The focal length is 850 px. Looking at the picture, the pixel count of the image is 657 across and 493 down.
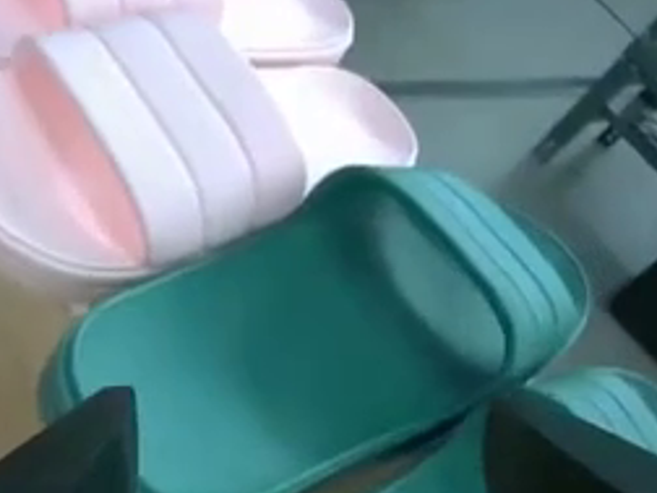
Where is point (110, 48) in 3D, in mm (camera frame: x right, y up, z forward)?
(-77, 70, 298)

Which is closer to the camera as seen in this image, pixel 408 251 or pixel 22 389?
pixel 408 251

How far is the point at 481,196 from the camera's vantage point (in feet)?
1.12

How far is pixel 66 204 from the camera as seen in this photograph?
0.28 m

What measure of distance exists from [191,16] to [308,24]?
0.441 feet

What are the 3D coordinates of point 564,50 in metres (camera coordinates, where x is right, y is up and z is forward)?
(1.066, 0.892, 4.037)

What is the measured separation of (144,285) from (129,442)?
17.5 centimetres

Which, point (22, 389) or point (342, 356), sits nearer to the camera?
point (342, 356)

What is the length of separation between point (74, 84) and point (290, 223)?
0.311 ft

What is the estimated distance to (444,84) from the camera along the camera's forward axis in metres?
3.10

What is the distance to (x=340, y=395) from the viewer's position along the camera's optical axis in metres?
0.29

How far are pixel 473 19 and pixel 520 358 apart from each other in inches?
139.25

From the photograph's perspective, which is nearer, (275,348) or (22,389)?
(275,348)

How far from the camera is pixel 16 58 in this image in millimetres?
296

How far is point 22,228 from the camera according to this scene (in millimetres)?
263

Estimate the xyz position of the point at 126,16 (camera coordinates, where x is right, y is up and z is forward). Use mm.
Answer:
(-79, 89, 329)

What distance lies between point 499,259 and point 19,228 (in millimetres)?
169

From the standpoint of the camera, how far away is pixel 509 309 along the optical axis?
0.985 feet

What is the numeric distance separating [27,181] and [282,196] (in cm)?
9.1

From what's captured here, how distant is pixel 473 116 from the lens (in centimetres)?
306.3

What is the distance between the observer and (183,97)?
29.7 cm

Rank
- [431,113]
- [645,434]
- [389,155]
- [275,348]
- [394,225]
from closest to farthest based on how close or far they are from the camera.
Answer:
[275,348] < [645,434] < [394,225] < [389,155] < [431,113]

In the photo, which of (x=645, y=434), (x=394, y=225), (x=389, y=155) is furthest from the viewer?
(x=389, y=155)
